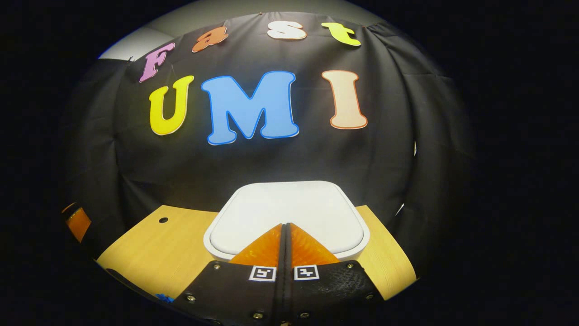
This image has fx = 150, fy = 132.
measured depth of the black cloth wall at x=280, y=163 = 53.2 centimeters.
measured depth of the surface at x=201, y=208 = 58.3 centimeters.
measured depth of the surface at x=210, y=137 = 48.7 centimeters.
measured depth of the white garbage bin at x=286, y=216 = 19.9 centimeters.
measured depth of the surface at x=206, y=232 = 14.7 centimeters.
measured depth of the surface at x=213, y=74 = 40.8 centimeters.
